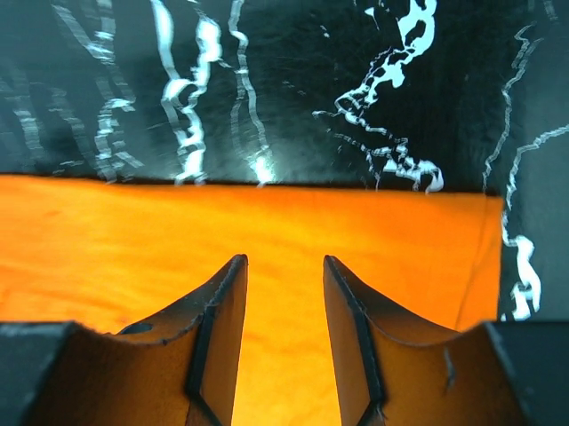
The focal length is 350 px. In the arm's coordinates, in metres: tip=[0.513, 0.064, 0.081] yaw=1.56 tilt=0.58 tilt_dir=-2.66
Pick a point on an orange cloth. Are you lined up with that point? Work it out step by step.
Orange cloth: pixel (100, 255)
Going straight down, the gripper lands at: (318, 211)
Error right in the picture ~ -0.174 m
Error up in the picture ~ -0.054 m
Picture right, in the arm's axes = (cos(yaw), sin(yaw)) = (cos(1.56), sin(1.56)) = (0.011, 1.000)
Picture up, in the arm's axes = (-sin(yaw), cos(yaw)) = (-1.000, 0.011)
Move = error right * picture right + error up * picture up = -0.174 * (0.011, 1.000) + (-0.054) * (-1.000, 0.011) = (0.052, -0.175) m
New position = tip + move = (0.513, 0.064) + (0.052, -0.175) = (0.565, -0.111) m
Length of the move = sqrt(0.052**2 + (-0.175)**2) = 0.183 m
Lined up (within 0.02 m)? 0.183 >= 0.02, so no
